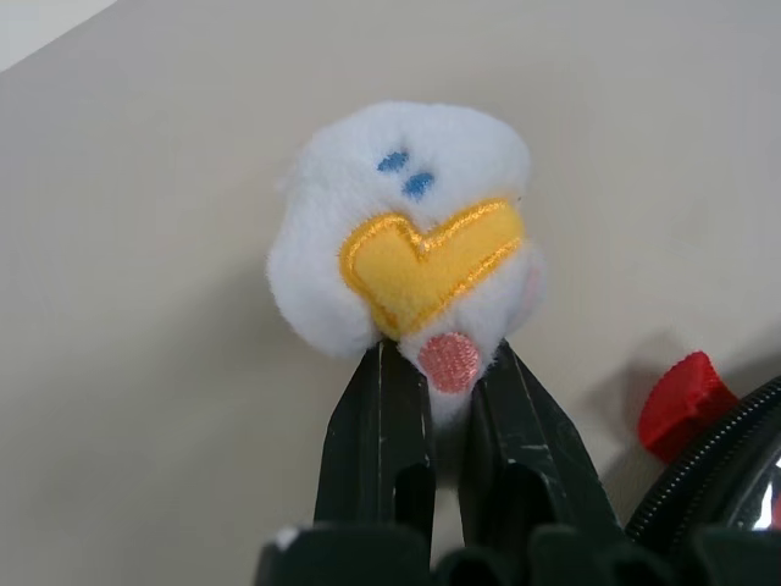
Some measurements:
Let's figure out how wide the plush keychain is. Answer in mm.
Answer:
47
